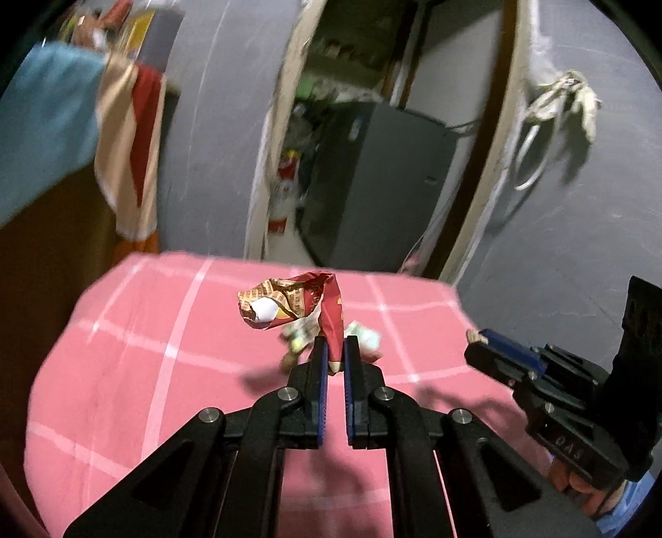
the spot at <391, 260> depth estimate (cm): 125
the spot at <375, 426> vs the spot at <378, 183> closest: spot at <375, 426>
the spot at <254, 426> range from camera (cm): 6
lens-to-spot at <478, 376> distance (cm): 22
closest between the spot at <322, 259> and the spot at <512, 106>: spot at <512, 106>
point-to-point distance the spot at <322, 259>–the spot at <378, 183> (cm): 44
